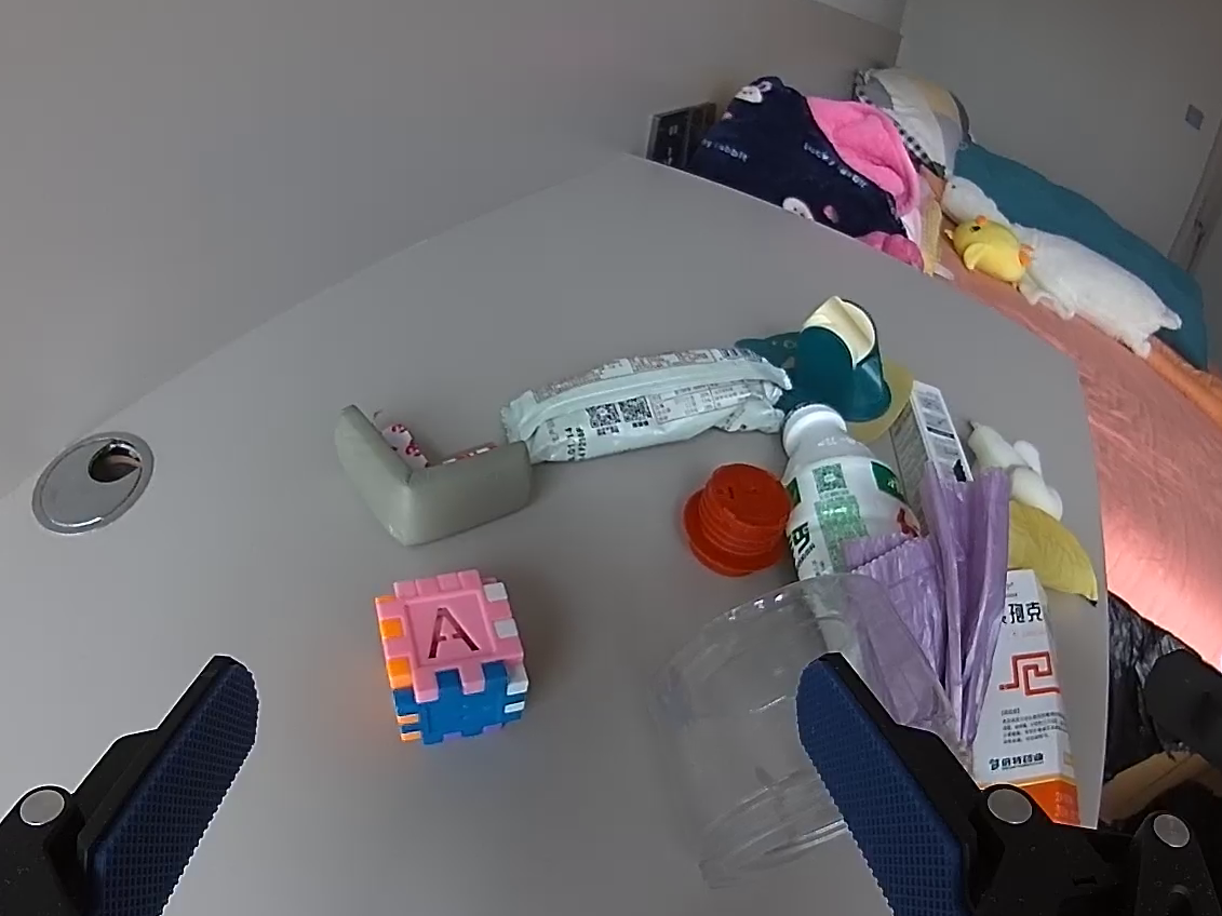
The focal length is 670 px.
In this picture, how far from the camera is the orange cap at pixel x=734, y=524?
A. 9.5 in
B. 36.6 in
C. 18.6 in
A
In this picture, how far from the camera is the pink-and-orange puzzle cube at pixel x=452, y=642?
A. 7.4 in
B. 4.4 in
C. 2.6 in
A
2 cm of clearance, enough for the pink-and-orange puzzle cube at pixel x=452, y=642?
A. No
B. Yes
A
